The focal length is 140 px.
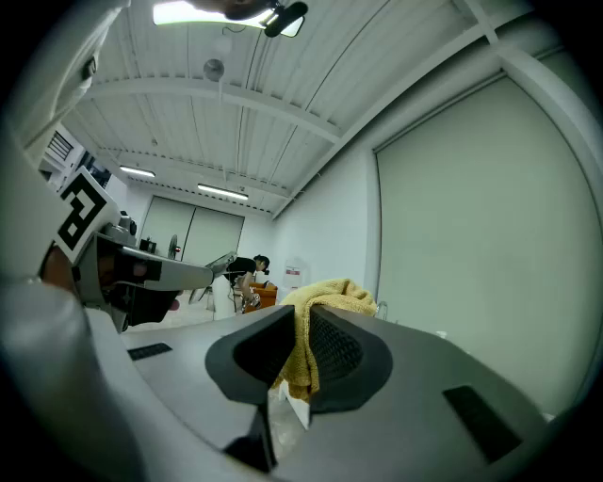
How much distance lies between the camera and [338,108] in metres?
1.24

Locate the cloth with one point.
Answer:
(326,295)

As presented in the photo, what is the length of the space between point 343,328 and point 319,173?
252.7cm

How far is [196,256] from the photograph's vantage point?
3900 millimetres

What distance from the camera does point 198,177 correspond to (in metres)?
2.95

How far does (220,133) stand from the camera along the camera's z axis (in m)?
1.71

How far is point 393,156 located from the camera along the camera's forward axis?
45.33 inches

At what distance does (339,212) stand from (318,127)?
39.54 inches

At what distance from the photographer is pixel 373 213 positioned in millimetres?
1199

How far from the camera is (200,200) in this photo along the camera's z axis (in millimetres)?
4021

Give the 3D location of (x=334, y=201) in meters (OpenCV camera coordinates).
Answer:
(0.407, -0.450, 1.693)

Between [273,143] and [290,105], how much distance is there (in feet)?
2.33

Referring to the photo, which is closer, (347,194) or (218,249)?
(347,194)

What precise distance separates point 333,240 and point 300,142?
4.853 ft

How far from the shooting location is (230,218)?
14.552 ft

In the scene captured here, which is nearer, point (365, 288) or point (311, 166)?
point (365, 288)

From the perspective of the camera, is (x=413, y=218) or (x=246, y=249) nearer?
(x=413, y=218)

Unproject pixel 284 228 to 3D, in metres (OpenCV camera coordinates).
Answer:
(-0.454, -0.263, 3.632)
